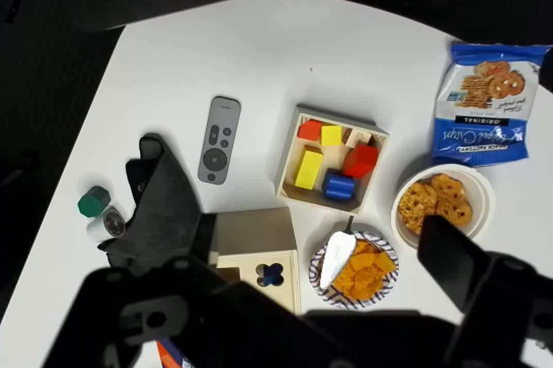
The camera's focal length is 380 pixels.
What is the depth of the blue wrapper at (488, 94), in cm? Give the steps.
True size ≈ 17.7 cm
Edges: (473, 166), (499, 44)
Apparent size = sqrt((499 - 473)^2 + (166 - 44)^2) = 125 px
Depth = focal length * true size / apparent size = 380 * 17.7 / 125 = 53.8 cm
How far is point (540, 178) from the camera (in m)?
0.615
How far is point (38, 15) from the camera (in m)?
1.217
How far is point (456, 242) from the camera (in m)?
0.133
